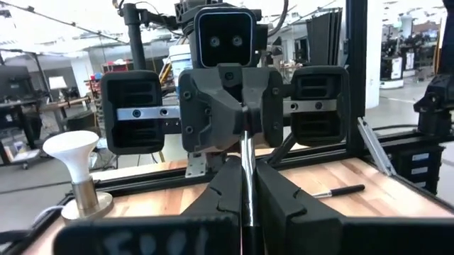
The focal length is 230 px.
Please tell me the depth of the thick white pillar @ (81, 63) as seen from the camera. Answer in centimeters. It's roughly 412.0cm from the lens.
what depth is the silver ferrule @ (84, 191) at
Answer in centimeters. Depth: 47.4cm.
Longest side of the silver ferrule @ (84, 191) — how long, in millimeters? It measures roughly 63mm.
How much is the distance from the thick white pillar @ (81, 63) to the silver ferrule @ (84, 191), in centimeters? Just about 455.0cm.
